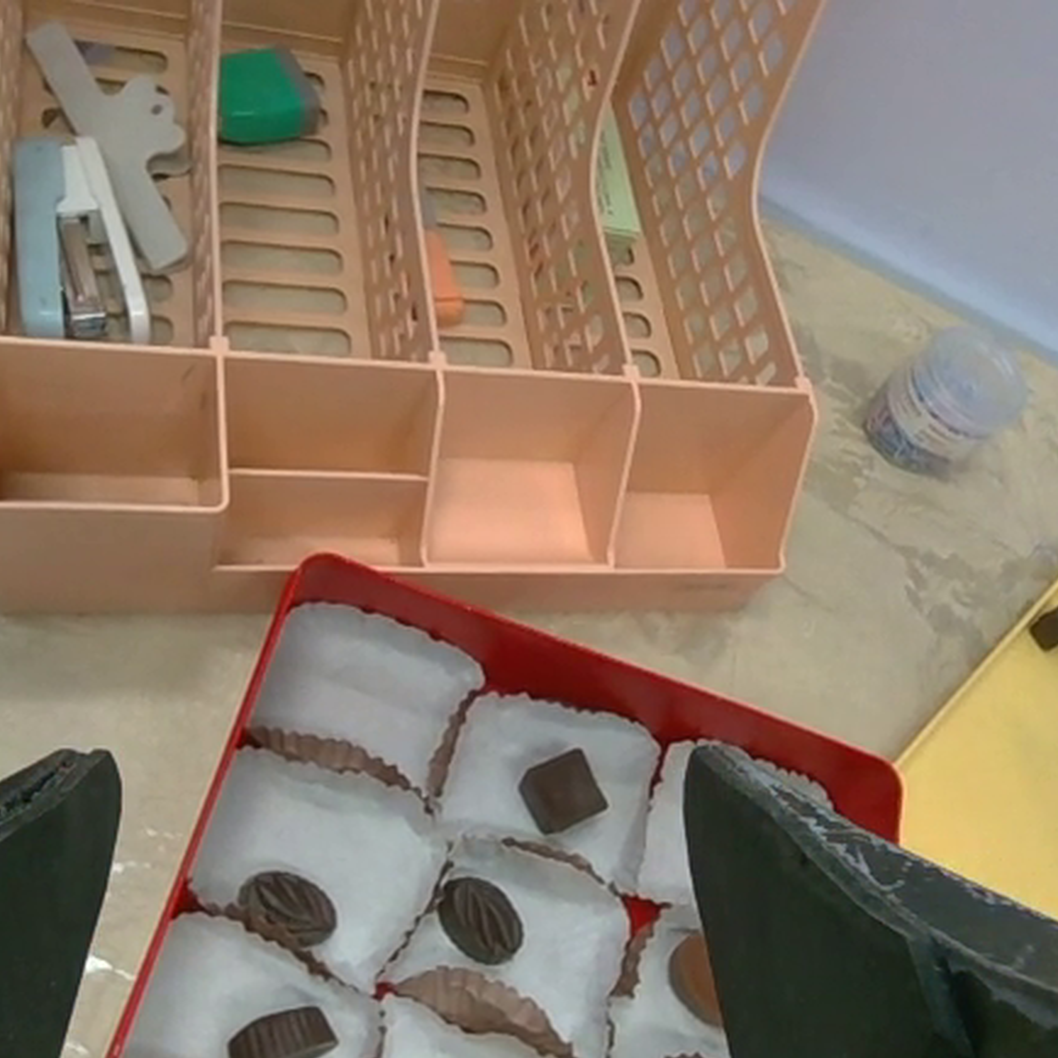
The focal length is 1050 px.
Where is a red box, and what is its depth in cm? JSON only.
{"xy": [539, 669], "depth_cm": 40.5}
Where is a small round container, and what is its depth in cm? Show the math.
Location: (956, 396)
Opposite edges: (909, 362), (980, 443)
Size in the image = sqrt((980 - 909)**2 + (443 - 362)**2) = 108 px
Real size ~ 5.3 cm
Depth = focal length * real size / size in the image = 1050 * 5.3 / 108 = 51.5 cm
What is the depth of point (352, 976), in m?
0.364
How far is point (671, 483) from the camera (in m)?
0.492
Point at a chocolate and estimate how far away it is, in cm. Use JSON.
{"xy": [288, 1037], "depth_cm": 34.4}
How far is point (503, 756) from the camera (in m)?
0.409
